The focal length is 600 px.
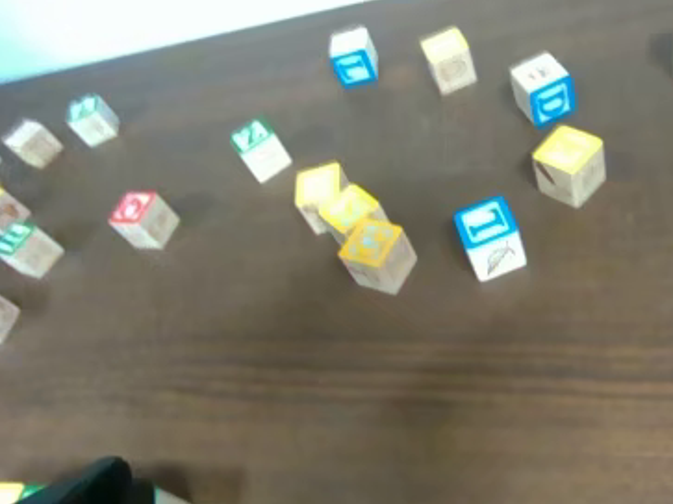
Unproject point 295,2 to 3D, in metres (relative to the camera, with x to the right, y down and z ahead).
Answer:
(-0.038, -0.251, 0.628)

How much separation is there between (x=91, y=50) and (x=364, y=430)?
611mm

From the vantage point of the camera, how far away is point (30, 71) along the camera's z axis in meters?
0.795

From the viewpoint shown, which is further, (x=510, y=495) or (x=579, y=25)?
(x=579, y=25)

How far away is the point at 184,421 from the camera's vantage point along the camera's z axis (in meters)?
0.371

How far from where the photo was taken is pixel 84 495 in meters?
0.081

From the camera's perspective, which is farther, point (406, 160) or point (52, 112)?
point (52, 112)

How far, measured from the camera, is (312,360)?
35.9 cm

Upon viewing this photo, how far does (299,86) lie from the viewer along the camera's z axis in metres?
0.554

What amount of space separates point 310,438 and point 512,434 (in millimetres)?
110

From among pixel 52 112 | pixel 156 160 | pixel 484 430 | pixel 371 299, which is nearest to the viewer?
pixel 484 430

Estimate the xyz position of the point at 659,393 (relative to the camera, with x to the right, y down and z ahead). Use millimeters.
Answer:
(152, 67, 261)

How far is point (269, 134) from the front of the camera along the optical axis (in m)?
0.470

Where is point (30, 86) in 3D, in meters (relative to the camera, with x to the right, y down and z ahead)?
(-0.357, -0.196, 0.786)

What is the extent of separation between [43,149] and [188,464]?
410mm

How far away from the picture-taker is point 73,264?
1.701 feet

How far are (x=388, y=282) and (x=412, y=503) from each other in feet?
0.423

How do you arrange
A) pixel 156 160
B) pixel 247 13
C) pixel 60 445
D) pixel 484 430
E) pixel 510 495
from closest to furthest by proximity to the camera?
1. pixel 510 495
2. pixel 484 430
3. pixel 60 445
4. pixel 156 160
5. pixel 247 13

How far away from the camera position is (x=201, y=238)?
474 mm

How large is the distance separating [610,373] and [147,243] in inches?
13.84

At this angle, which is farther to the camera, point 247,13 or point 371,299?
point 247,13

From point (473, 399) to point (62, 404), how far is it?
0.911 ft

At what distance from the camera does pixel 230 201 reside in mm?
487
